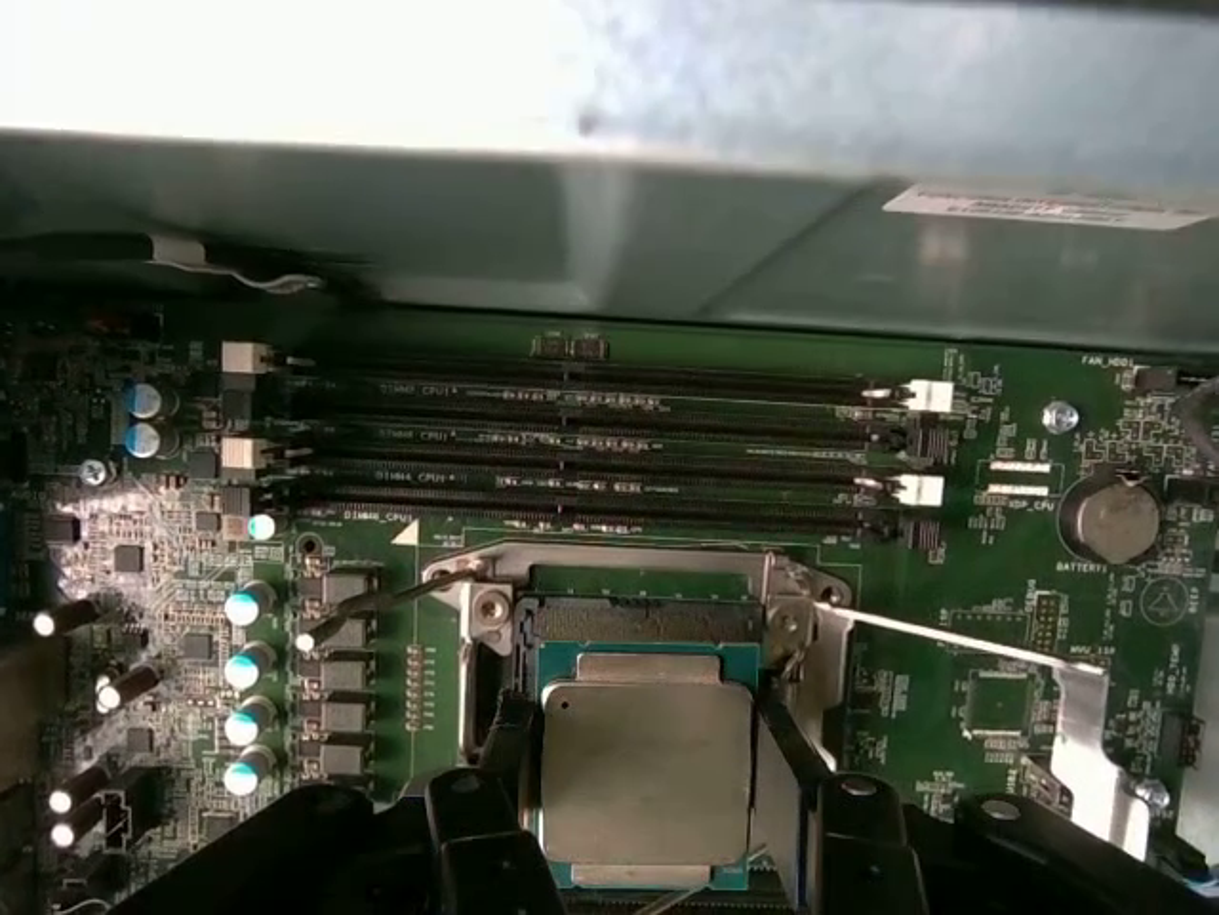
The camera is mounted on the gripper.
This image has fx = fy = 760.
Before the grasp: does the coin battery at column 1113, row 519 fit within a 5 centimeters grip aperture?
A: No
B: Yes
B
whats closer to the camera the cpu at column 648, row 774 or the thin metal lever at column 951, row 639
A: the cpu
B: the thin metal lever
A
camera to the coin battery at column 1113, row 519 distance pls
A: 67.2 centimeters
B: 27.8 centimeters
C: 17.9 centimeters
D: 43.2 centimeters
C
